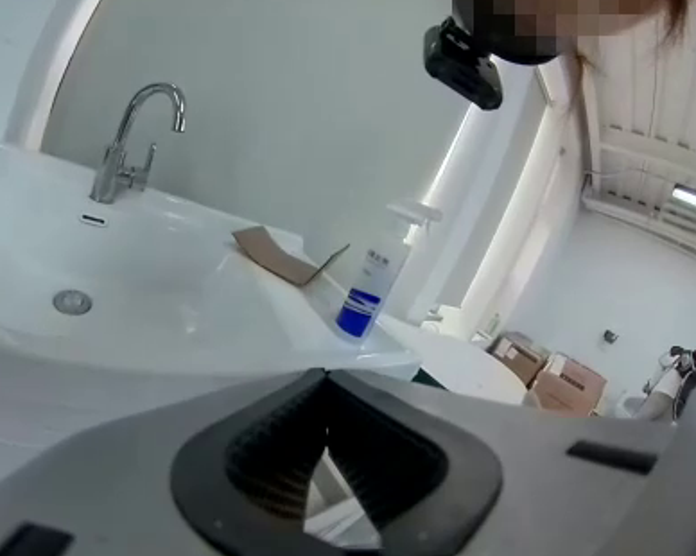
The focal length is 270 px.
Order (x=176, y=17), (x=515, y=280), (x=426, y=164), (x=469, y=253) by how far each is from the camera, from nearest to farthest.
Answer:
(x=176, y=17) < (x=426, y=164) < (x=469, y=253) < (x=515, y=280)

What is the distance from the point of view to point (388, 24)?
774mm

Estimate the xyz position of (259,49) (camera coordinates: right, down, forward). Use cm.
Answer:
(-25.4, -67.0, 60.3)

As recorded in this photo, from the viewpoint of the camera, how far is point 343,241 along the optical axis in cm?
118.1

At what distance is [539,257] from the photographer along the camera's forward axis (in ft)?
8.691

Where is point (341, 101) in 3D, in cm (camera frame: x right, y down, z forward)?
(-1.4, -63.0, 84.5)

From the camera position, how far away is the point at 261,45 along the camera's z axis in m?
0.599

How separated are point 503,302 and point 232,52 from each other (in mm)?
3176

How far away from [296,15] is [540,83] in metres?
2.192

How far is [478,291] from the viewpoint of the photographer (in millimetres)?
2215

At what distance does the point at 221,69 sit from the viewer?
57.7 centimetres

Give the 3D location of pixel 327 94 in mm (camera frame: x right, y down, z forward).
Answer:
(-63, -630, 800)

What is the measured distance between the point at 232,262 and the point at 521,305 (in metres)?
3.356

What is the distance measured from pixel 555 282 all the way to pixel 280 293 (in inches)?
155.39

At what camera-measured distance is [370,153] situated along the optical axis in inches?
40.84

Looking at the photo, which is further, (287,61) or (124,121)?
(287,61)

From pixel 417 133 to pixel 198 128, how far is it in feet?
3.094

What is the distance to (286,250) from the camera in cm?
70.6

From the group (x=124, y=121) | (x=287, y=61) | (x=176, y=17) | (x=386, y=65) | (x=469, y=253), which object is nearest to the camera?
(x=124, y=121)

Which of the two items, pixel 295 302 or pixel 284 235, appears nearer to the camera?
pixel 295 302

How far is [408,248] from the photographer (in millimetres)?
415

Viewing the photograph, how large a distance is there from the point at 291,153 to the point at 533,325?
3.777 metres

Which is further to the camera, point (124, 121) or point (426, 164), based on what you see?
point (426, 164)
